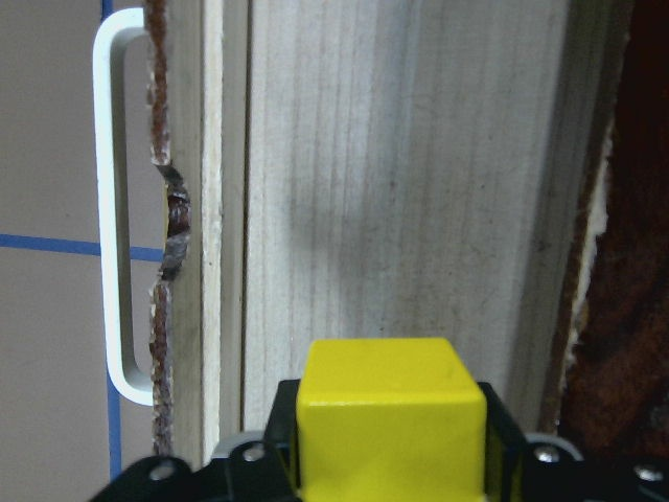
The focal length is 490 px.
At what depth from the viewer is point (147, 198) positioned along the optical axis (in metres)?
0.36

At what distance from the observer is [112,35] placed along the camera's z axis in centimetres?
18.7

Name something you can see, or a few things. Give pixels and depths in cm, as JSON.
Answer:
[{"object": "drawer floor", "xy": [409, 187], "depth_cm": 23.4}, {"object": "white handle", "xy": [116, 209], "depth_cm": 20.7}, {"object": "block", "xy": [389, 418], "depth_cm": 13.0}]

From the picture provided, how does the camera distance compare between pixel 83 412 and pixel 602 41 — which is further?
pixel 83 412

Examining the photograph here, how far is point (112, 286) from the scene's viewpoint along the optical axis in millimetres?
214

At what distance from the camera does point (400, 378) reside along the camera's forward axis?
0.459 feet

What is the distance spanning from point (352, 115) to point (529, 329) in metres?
0.14

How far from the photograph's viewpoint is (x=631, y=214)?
0.478 feet

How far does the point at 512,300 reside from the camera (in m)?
0.24

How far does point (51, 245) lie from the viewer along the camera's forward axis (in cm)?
37.3

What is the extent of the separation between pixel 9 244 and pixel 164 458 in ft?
1.15

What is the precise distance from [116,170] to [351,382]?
0.444 feet

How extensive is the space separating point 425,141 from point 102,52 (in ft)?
0.46

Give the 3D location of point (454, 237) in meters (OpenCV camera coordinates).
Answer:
(0.054, -0.006, 0.238)

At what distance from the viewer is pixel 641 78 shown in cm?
13.7

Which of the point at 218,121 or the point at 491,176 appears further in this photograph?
the point at 491,176

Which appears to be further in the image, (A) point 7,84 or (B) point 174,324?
(A) point 7,84

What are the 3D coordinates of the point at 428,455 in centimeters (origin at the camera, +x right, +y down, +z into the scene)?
(2.3, 5.5, 13.1)
